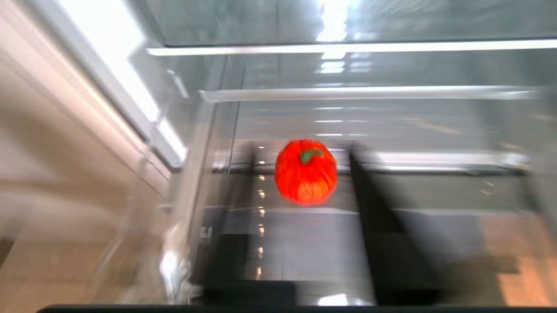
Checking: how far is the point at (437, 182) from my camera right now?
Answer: Approximately 0.428 meters.
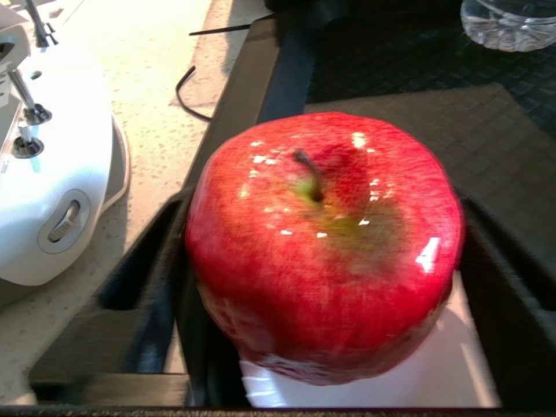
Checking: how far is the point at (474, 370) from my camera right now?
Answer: Approximately 0.127 meters.
